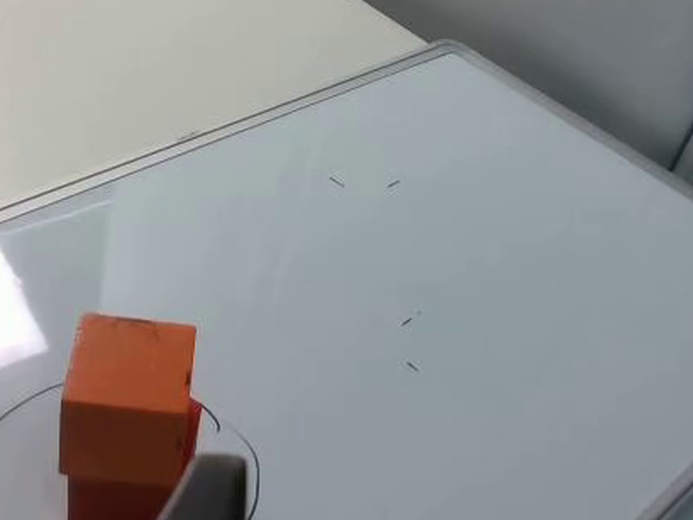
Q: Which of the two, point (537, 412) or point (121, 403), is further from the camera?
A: Of point (537, 412) and point (121, 403), the camera is farther from point (537, 412).
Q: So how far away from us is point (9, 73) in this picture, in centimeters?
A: In camera coordinates, point (9, 73) has a depth of 73.9 centimetres.
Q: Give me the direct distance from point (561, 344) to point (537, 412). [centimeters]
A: The real-world distance between point (561, 344) and point (537, 412) is approximately 6.1 centimetres.
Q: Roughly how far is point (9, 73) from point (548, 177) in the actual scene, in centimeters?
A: Going straight from point (9, 73) to point (548, 177) covers 40.0 centimetres.
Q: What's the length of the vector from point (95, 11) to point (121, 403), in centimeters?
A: Measured point to point, point (95, 11) and point (121, 403) are 51.2 centimetres apart.
